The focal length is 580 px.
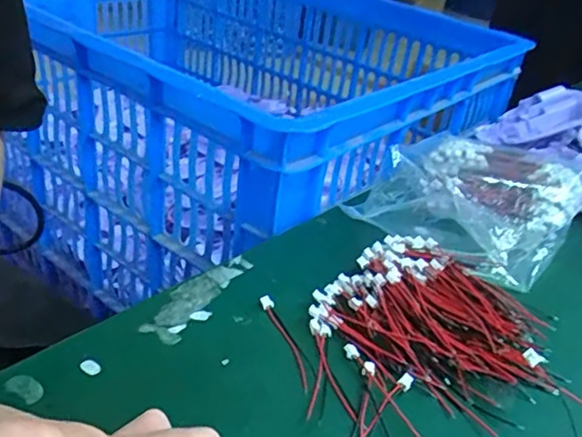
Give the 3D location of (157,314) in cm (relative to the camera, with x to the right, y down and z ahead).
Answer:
(-7.3, 5.2, 31.6)

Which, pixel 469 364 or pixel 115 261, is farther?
pixel 115 261

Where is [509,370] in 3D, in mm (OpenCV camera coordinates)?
(108, 75, 284)

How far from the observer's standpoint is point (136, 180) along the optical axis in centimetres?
50.3

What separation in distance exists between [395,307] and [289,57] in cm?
63.1

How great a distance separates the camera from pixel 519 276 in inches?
14.53

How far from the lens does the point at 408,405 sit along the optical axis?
0.906 feet

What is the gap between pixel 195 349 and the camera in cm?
29.9

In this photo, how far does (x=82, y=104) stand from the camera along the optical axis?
52.1 cm

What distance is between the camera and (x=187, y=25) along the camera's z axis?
0.982 meters

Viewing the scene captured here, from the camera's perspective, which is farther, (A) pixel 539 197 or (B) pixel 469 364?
(A) pixel 539 197

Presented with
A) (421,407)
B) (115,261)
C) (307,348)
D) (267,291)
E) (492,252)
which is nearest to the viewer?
(421,407)

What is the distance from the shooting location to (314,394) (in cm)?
27.6

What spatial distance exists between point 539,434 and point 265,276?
0.557 feet

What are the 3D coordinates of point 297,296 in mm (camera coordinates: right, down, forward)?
(4, 45, 337)

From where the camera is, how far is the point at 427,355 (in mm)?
296

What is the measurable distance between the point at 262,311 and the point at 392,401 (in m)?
0.090

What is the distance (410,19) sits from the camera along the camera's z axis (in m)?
0.733

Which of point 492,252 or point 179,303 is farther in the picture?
point 492,252

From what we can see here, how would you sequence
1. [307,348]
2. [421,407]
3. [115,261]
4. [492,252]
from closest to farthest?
[421,407]
[307,348]
[492,252]
[115,261]

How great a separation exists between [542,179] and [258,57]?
0.588 meters

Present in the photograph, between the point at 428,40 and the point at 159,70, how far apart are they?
16.77 inches

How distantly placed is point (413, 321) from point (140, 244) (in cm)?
31.3
